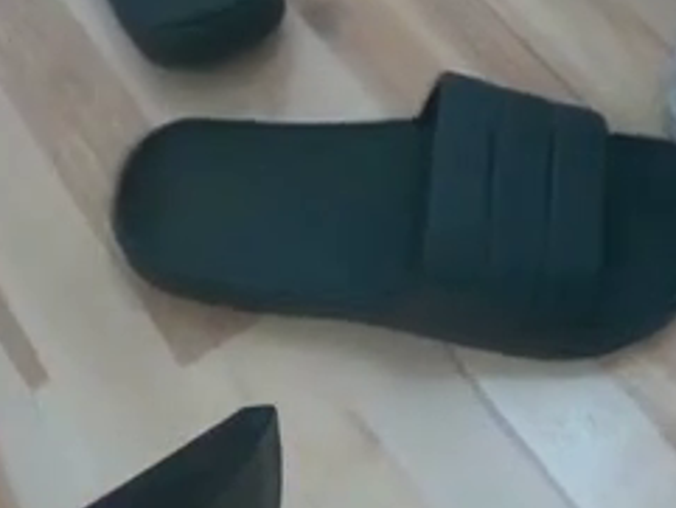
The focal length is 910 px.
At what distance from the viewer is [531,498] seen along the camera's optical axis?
1.071 ft

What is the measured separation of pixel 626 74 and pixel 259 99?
0.170 m

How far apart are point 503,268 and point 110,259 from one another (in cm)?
16.8

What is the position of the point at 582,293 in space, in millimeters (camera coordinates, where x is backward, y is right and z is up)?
(-321, 88, -14)

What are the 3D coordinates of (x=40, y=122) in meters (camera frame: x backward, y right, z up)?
(-0.423, -0.132, 0.059)

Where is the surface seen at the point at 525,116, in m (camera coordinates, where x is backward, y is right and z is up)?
(-0.336, 0.071, 0.051)

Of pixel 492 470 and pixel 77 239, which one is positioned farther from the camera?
pixel 77 239

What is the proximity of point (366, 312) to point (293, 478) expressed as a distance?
0.220ft

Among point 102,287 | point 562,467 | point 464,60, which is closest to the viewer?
point 562,467

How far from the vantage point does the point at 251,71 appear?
430mm

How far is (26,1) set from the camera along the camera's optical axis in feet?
1.508

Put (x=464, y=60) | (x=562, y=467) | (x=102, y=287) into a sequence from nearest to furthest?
1. (x=562, y=467)
2. (x=102, y=287)
3. (x=464, y=60)

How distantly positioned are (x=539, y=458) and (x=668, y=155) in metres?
0.133

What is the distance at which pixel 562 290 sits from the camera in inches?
12.57

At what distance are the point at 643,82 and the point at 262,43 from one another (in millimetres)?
179

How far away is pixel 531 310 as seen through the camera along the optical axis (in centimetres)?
32.2

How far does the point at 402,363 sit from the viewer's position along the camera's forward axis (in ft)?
1.166

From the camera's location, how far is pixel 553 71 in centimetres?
41.8

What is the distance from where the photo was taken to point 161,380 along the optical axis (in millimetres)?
359

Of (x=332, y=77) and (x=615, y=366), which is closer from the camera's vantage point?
(x=615, y=366)

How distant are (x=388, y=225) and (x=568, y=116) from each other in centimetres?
8.0

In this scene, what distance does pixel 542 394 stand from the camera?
34.5cm
